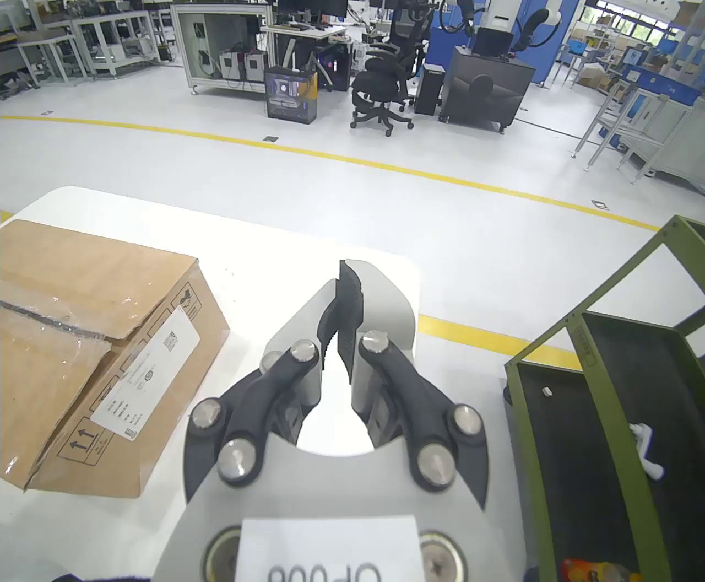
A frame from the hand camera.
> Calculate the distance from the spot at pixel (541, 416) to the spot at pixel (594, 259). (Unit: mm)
Somewhere around 1262 mm.
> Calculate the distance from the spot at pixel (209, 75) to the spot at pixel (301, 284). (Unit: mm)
Somewhere around 3666 mm.
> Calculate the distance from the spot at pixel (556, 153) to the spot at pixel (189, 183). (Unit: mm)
Somewhere around 3201 mm.
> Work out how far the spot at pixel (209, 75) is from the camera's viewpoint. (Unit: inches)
Approximately 114.4 in.
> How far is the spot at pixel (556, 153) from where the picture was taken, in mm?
Roughly 2438 mm.
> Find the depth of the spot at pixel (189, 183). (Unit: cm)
Close to 169.4 cm.
